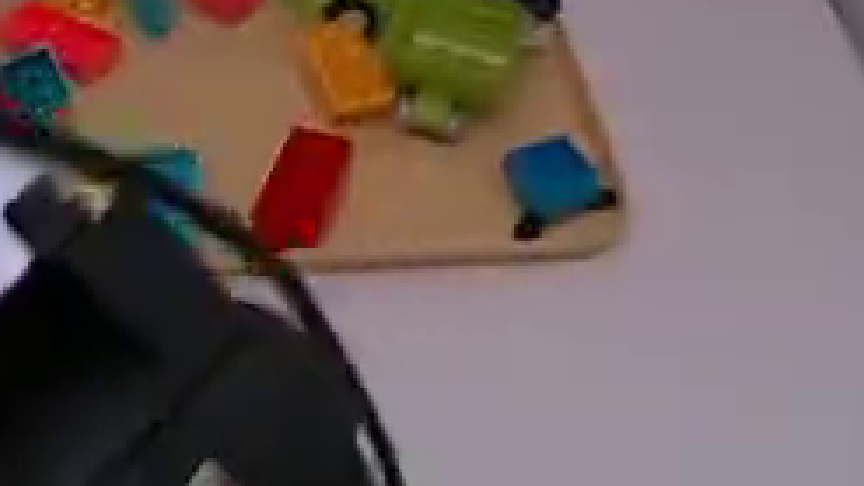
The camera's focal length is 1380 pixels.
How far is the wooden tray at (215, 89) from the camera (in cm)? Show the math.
Physical size ≈ 27.7 cm
Edge pixels: (71, 116), (615, 162)
Size in the image = √((615 - 71)² + (162 - 116)²) = 546 px
Depth = focal length · physical size / size in the image = 1380 · 27.7 / 546 = 70.0 cm
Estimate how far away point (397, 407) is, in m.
0.580
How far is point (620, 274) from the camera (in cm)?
64.6
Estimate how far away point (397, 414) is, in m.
0.577
